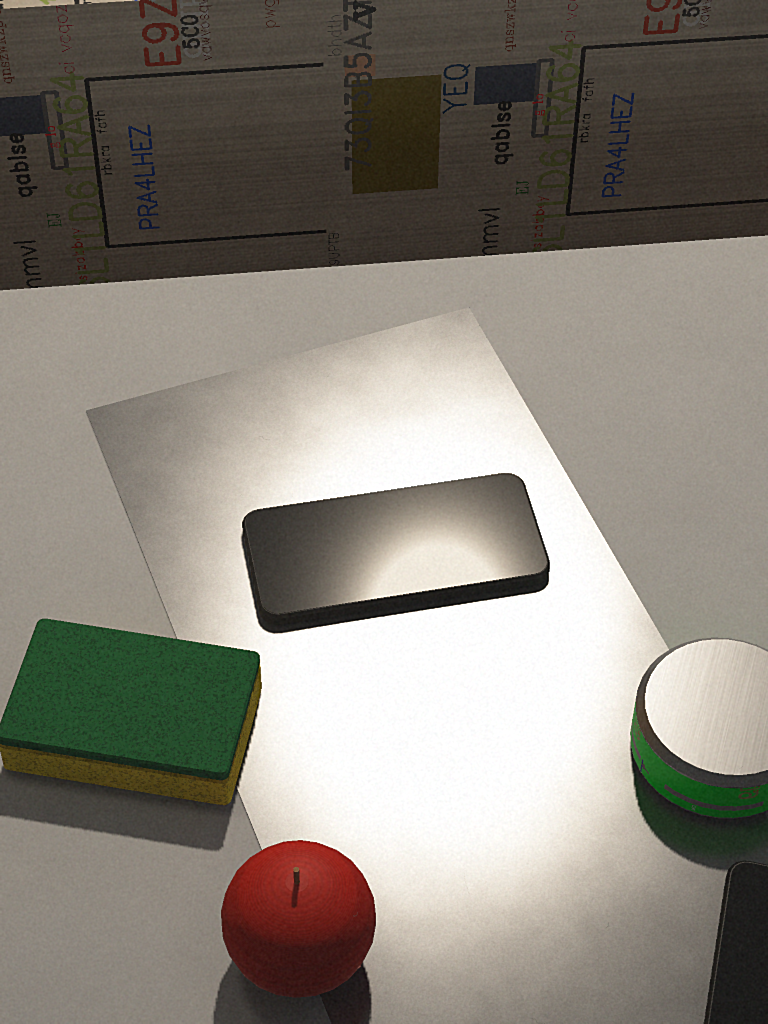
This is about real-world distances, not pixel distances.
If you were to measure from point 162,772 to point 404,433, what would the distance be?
0.26 metres

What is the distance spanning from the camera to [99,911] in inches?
37.47

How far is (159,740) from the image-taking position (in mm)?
977

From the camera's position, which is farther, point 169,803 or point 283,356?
point 283,356

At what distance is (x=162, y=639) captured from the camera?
3.328 ft

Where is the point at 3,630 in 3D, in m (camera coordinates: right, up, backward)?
(-0.191, -0.059, -1.053)

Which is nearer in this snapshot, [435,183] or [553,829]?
[553,829]

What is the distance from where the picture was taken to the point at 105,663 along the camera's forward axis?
1.00 m

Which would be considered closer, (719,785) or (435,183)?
(719,785)

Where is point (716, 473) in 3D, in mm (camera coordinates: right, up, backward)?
(178, 21, -1124)

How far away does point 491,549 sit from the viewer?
3.535ft

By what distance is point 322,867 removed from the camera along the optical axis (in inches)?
35.33

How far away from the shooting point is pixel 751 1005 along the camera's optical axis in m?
0.91

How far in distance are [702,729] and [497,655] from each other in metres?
0.12

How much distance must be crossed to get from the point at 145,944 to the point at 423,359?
0.39 meters

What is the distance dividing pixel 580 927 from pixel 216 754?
0.603 ft

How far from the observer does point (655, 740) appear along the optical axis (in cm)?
97.2

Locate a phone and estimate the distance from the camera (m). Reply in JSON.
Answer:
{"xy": [394, 548], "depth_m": 1.077}
